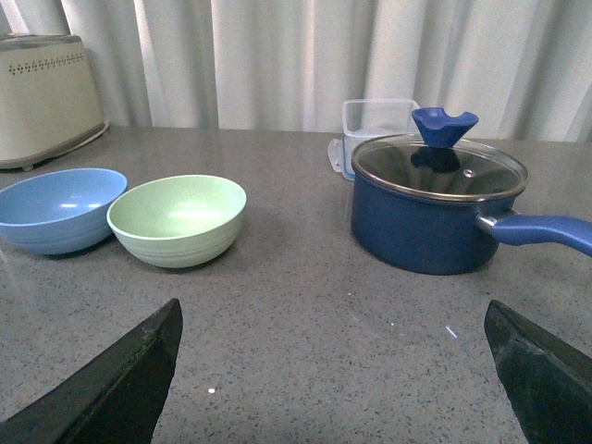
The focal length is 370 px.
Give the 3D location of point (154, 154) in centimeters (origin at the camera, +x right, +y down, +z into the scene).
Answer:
(-25.8, -12.9, 66.4)

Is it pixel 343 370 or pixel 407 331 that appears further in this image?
pixel 407 331

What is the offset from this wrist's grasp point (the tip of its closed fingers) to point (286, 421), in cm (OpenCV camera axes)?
(-1.4, 10.3, 13.5)

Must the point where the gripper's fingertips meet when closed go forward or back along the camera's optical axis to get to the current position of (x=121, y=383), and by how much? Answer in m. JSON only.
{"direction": "back", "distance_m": 0.030}

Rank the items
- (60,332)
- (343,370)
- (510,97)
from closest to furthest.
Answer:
(343,370)
(60,332)
(510,97)

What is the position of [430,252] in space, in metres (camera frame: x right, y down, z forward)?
(0.126, 0.024, 0.347)

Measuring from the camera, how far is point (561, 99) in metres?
0.705

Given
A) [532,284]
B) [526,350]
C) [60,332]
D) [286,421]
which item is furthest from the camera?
[532,284]

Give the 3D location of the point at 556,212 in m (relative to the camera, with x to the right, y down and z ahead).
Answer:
(0.340, -0.019, 0.478)

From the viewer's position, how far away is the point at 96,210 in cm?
36.5

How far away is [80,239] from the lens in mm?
369

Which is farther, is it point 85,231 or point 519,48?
point 519,48

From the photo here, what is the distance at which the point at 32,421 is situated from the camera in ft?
0.195

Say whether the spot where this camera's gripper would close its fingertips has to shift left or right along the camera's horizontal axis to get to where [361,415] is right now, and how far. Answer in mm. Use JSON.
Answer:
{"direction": "right", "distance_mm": 34}

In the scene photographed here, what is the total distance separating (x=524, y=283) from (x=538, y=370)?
32.2cm

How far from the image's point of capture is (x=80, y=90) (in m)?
0.700

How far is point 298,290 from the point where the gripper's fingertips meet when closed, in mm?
246

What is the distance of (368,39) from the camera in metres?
0.693

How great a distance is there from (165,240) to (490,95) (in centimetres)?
67.4

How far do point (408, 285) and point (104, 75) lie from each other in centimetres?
74.9

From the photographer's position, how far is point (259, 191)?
52.9 cm

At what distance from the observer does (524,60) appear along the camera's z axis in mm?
680

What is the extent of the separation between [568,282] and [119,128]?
2.759ft

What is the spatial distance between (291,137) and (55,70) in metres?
0.435

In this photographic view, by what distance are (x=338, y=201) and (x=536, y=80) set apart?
1.733 ft

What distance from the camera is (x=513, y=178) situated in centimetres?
34.4

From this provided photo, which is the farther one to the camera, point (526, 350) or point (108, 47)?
point (108, 47)
